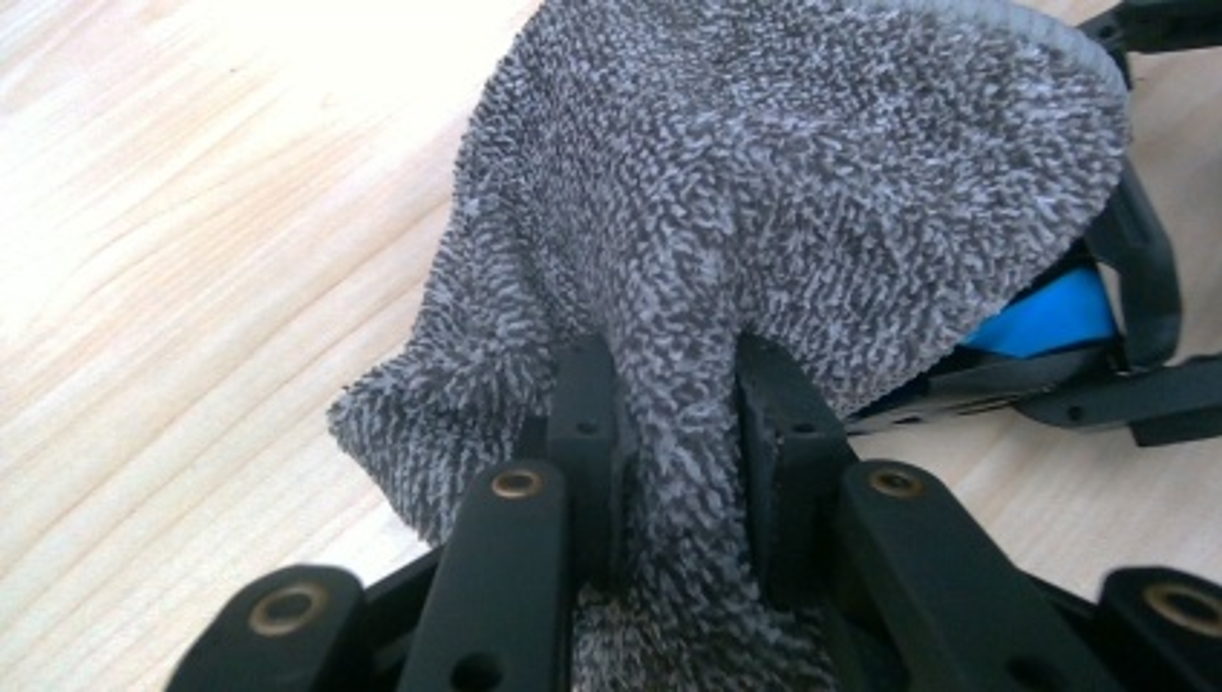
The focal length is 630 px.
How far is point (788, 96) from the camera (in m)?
0.107
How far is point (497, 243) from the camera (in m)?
0.112
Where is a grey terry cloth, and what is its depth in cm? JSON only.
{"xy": [802, 171], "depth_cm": 9.3}
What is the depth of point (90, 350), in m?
0.161
